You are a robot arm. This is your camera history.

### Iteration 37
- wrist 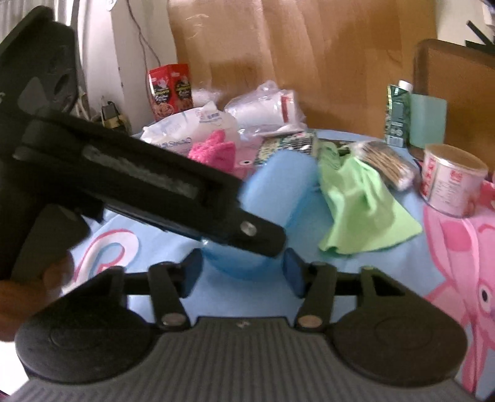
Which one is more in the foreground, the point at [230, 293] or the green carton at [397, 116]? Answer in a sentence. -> The point at [230, 293] is nearer the lens.
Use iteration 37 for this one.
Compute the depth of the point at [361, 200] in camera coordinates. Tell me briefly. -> Around 18 centimetres.
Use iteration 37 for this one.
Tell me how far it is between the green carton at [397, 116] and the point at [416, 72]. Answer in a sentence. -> It's about 12 centimetres.

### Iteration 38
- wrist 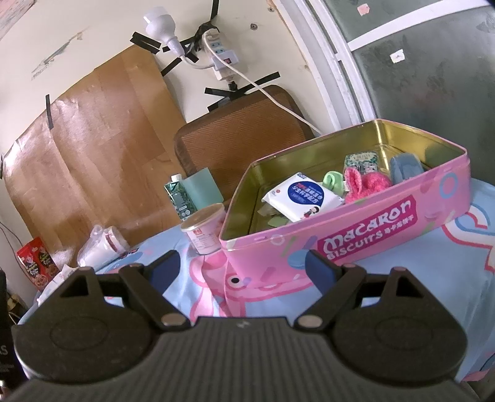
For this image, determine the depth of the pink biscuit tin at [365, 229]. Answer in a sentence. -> The depth is 19 centimetres.
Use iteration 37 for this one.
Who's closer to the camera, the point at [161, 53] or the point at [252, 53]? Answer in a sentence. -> It looks like the point at [252, 53] is nearer.
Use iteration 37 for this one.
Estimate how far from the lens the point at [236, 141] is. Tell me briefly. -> Depth: 35 centimetres.
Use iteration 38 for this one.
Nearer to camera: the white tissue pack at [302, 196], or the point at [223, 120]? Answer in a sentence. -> The white tissue pack at [302, 196] is the nearer one.
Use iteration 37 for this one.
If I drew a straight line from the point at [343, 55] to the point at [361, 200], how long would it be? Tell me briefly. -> About 38 centimetres apart.
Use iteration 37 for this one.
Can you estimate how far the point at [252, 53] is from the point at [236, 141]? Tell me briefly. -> Somewhere around 32 centimetres.
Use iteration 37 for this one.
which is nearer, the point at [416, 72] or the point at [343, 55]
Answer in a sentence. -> That would be the point at [416, 72].
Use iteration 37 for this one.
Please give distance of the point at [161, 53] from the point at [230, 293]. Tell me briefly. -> Best guess: 83 centimetres.
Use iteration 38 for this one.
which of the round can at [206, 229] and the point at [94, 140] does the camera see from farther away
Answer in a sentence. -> It would be the point at [94, 140].
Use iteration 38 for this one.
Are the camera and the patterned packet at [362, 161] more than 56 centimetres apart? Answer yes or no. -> No
